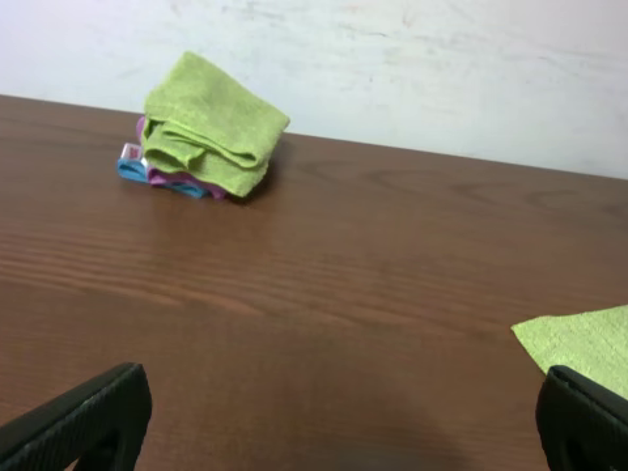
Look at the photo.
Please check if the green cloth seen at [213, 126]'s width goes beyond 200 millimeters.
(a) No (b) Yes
(a)

